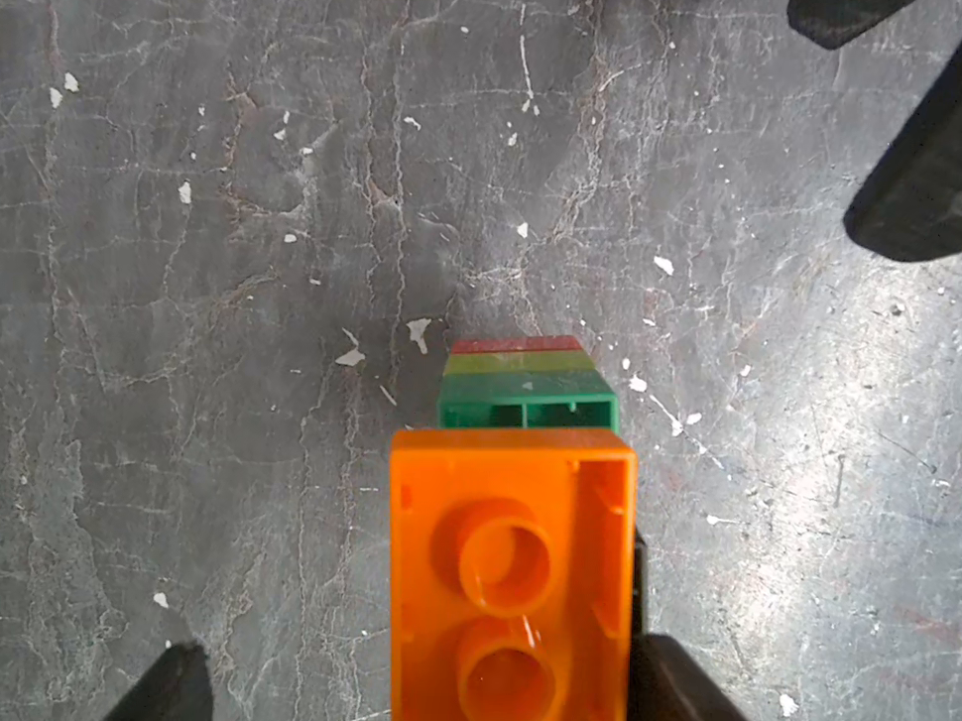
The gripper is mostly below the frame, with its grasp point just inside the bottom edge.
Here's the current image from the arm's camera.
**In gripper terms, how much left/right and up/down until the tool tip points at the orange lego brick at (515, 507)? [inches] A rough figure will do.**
right by 0 in, up by 1 in

